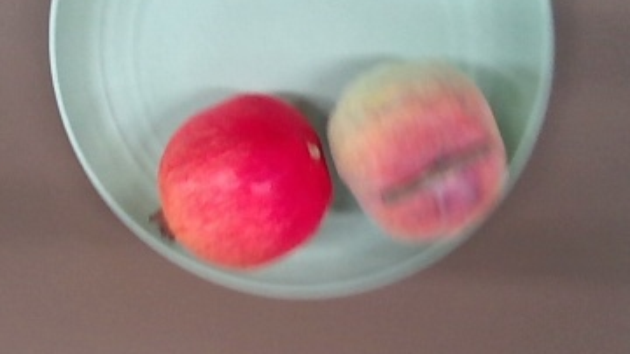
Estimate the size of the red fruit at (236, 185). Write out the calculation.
Real span ~ 7.9 cm
Endpoints: (162, 220), (321, 147)
Span in pixels = sqrt((321 - 162)**2 + (220 - 147)**2) = 175 px
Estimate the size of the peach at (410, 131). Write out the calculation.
Real span ~ 8.1 cm
Endpoints: (387, 65), (449, 238)
Span in pixels = sqrt((449 - 387)**2 + (238 - 65)**2) = 184 px
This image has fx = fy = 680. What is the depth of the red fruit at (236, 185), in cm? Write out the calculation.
Distance from the camera = focal length * real span / span in pixels = 680 * 7.9 / 175 = 30.7 cm
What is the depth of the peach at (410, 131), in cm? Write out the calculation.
Distance from the camera = focal length * real span / span in pixels = 680 * 8.1 / 184 = 29.9 cm
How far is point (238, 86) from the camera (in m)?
0.334
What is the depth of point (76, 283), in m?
0.390
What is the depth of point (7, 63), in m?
0.340
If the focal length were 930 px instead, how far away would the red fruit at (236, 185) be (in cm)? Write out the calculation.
Distance from the camera = focal length * real span / span in pixels = 930 * 7.9 / 175 = 42.0 cm
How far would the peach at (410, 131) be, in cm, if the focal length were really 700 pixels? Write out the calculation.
Distance from the camera = focal length * real span / span in pixels = 700 * 8.1 / 184 = 30.8 cm
